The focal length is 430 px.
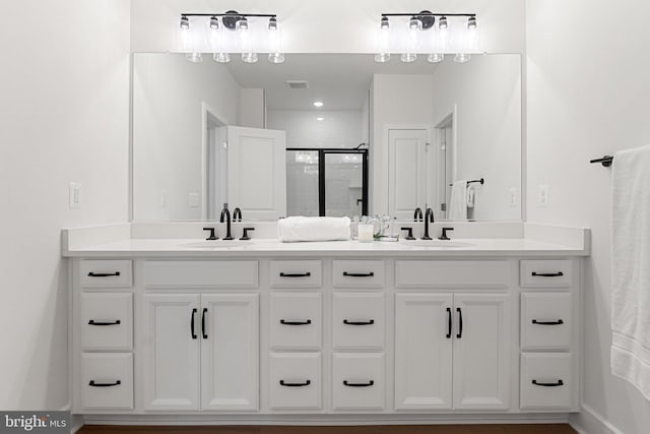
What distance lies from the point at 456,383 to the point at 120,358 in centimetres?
156

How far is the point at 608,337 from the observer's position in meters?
1.87

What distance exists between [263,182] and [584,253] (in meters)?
1.73

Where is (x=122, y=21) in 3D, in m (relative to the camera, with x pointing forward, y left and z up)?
(2.52, 1.18, 1.14)

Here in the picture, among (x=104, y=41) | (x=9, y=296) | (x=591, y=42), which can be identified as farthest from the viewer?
(x=104, y=41)

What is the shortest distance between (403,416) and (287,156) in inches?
61.3

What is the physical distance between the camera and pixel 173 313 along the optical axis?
2008 millimetres

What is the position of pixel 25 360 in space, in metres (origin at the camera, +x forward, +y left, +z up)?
(1.73, 1.19, -0.57)

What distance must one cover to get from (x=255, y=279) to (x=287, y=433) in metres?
0.73

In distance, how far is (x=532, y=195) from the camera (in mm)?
2553

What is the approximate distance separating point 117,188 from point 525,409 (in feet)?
7.95

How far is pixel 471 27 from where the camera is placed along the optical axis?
2623mm

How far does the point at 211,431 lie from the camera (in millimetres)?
2043

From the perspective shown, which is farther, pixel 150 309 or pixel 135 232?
pixel 135 232

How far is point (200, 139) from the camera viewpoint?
263 cm

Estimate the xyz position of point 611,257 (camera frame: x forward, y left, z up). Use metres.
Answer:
(1.70, -1.13, -0.16)

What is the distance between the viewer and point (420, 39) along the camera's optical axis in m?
2.64

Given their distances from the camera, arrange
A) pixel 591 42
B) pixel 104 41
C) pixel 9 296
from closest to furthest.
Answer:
pixel 9 296
pixel 591 42
pixel 104 41

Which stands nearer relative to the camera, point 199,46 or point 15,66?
point 15,66

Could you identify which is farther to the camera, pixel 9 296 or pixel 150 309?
pixel 150 309

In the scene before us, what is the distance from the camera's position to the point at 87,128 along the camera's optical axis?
215 cm

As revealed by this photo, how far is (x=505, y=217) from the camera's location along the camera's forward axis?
104 inches

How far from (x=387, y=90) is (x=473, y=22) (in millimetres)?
657
